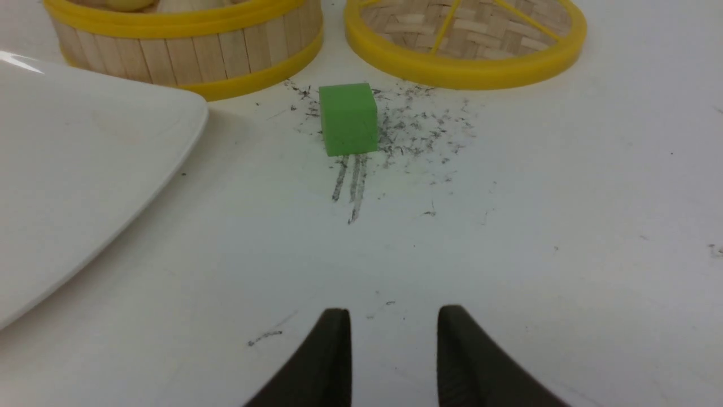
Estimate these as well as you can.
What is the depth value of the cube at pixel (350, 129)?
about 333 mm
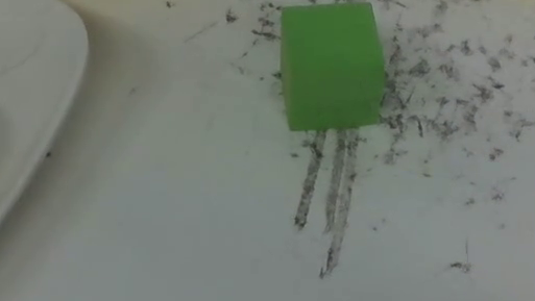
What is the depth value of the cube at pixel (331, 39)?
about 346 mm
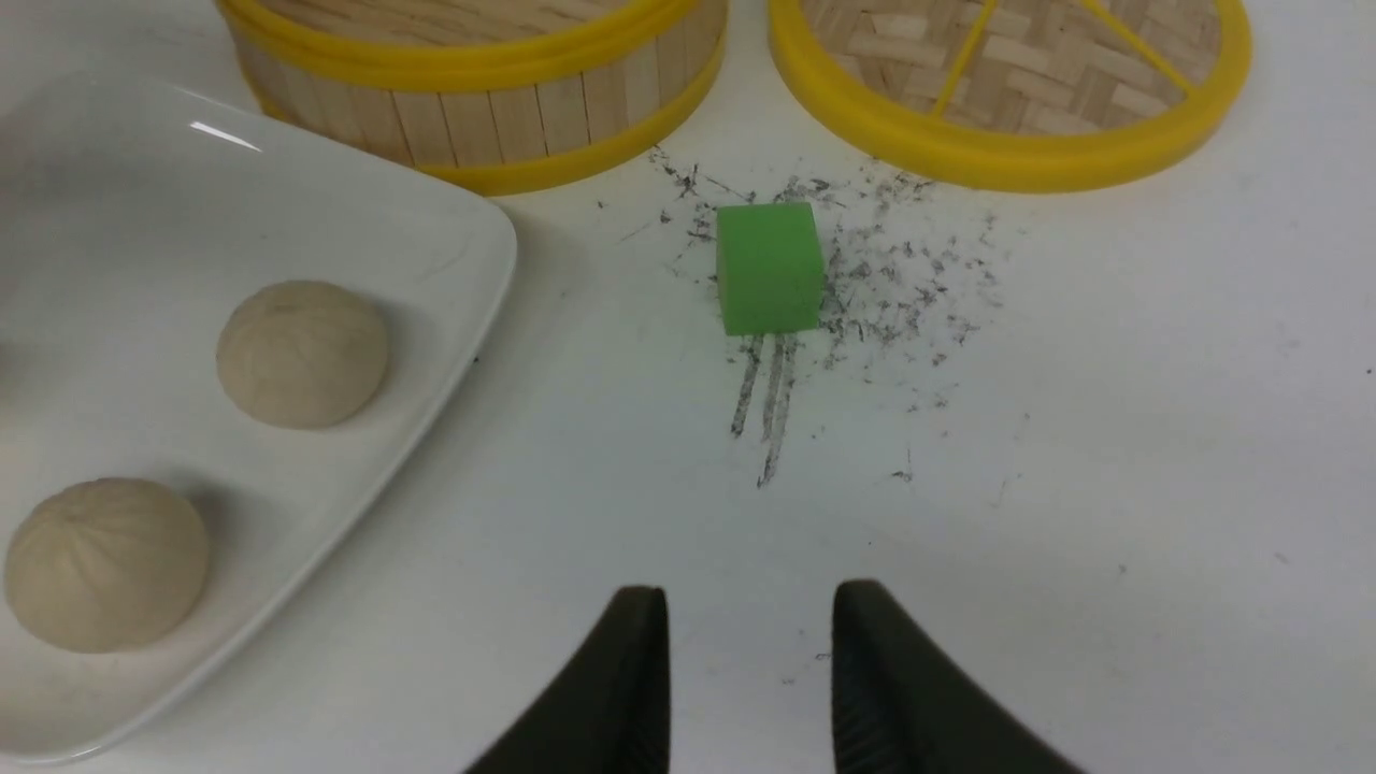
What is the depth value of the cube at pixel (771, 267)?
about 339 mm
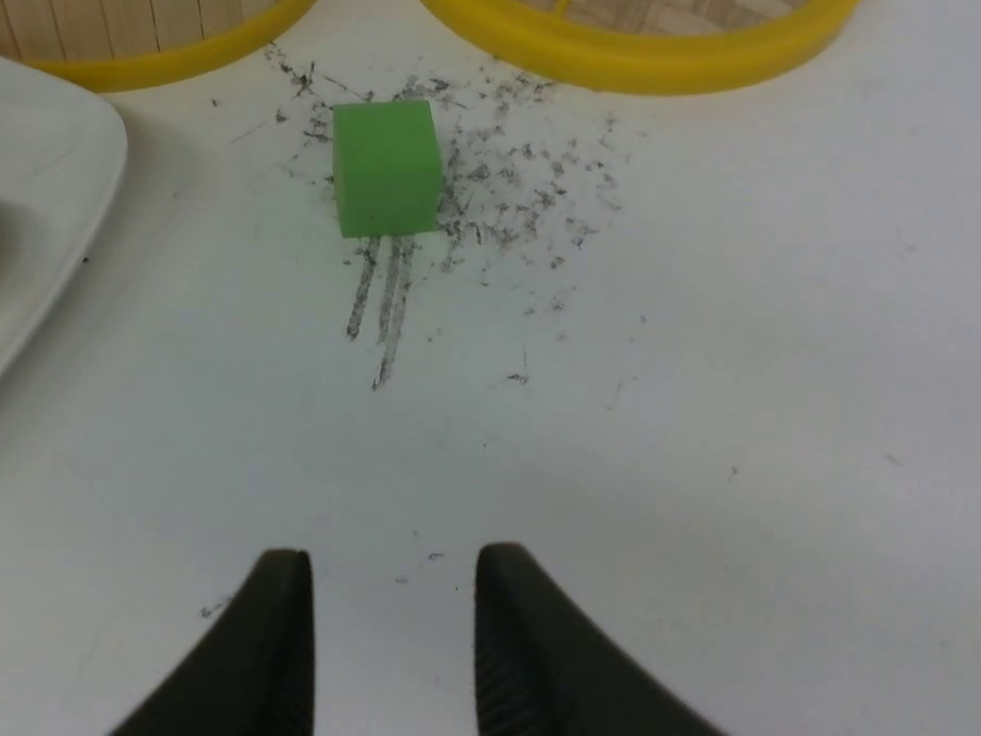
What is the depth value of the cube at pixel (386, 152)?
about 333 mm
